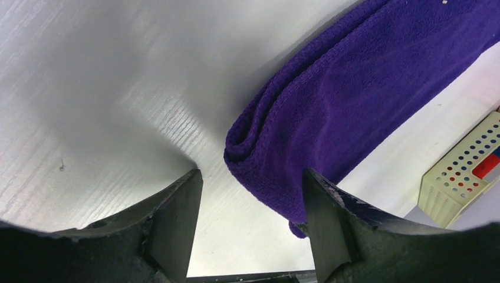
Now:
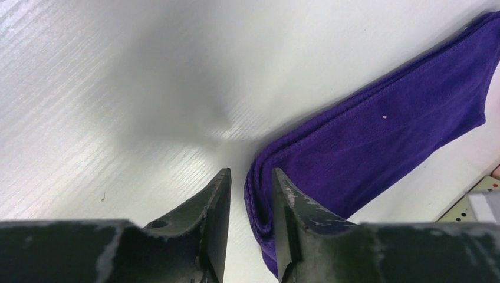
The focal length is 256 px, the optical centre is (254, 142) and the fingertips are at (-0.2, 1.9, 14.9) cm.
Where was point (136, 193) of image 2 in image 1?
[108, 156]
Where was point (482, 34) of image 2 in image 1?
out of view
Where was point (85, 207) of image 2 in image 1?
[38, 180]
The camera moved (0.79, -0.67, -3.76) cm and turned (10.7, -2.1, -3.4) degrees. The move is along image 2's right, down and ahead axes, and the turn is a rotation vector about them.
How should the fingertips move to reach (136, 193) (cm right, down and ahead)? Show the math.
Same point in image 1: (108, 156)
Lens distortion: small
With the camera's turn undone = (108, 156) rotated by (-10.7, 2.1, 3.4) degrees = (115, 196)
Parallax in x = 115 − 136 = -21 px
Pixels from centre = 115 − 254 = -139 px
Depth = (focal length × move right − pixels from centre × move ahead) ÷ parallax = (256 × 0.79 − (-139) × (-3.76)) ÷ (-21) = (202.24 − 522.64) ÷ (-21) = -320.4 ÷ (-21) = 15.3 cm
Right of the camera = (x − centre x) × depth ÷ focal length = (136 − 254) × 15.3 ÷ 256 = -7.1 cm
Down from the camera = (y − centre y) × depth ÷ focal length = (193 − 142) × 15.3 ÷ 256 = 3.0 cm
From the fingertips = (right, down, depth) − fingertips = (-7.1, 3.0, 15.3) − (-0.2, 1.9, 14.9) = (-6.9, 1.1, 0.4) cm
If I closed now, would that point be between the fingertips? no
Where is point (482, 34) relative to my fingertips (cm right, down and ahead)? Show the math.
Same point in image 1: out of view, so can't triangulate
Estimated depth ≈ 22.4 cm
Right of the camera ≈ 20.3 cm
Down from the camera ≈ -9.6 cm
From the fingertips = (right, down, depth) − fingertips = (20.3, -9.6, 22.4) − (-0.2, 1.9, 14.9) = (20.5, -11.5, 7.5) cm
If I closed now, would that point be between the fingertips? no
